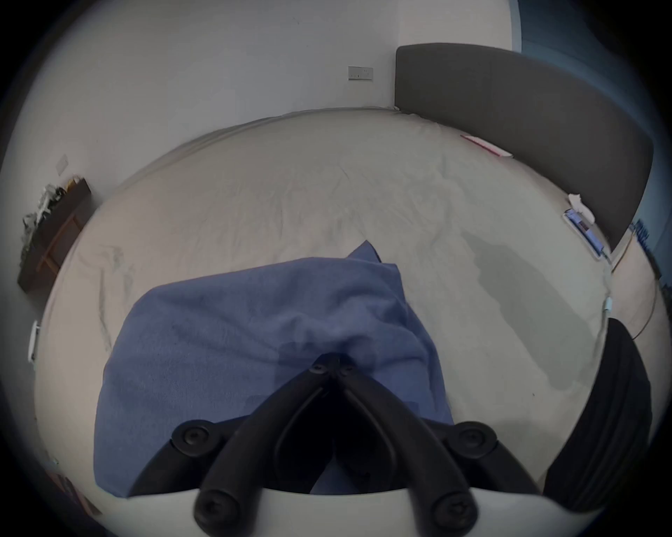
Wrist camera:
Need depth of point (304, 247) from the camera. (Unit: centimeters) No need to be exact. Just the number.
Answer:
20
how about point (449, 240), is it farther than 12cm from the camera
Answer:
Yes.
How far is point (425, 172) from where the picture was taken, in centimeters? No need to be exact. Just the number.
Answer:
32
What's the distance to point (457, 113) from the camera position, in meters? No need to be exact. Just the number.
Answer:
0.66
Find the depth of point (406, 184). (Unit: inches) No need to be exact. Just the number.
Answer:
11
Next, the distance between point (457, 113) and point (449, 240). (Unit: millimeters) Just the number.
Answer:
990
